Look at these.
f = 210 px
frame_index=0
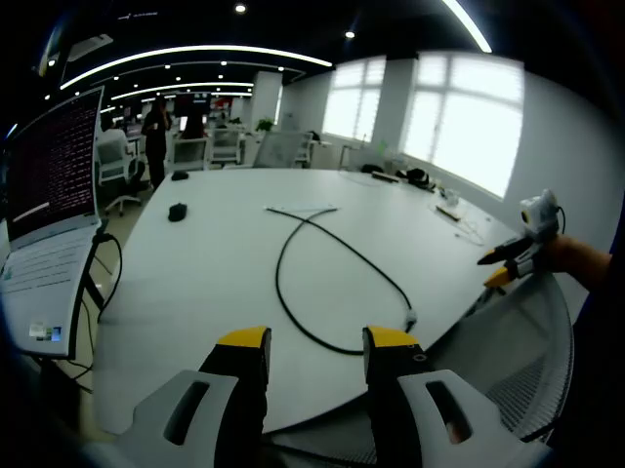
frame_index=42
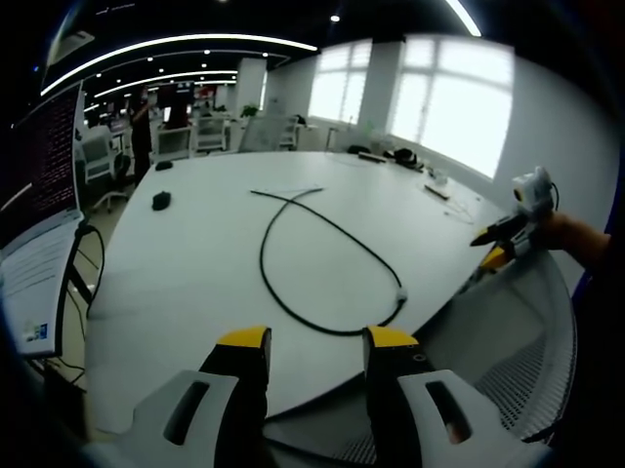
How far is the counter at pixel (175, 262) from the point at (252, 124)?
151.0 centimeters
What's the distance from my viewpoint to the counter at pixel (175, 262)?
34.0 centimeters
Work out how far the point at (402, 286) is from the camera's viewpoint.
39.0 centimeters
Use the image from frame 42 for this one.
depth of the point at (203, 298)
29.4 centimeters
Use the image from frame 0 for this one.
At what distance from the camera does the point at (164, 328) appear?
24.4 centimeters
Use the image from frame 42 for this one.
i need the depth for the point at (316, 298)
34.0 centimeters
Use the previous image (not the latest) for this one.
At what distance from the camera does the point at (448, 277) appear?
49.9 centimeters
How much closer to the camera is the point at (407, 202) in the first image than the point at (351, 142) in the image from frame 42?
57.2 centimeters
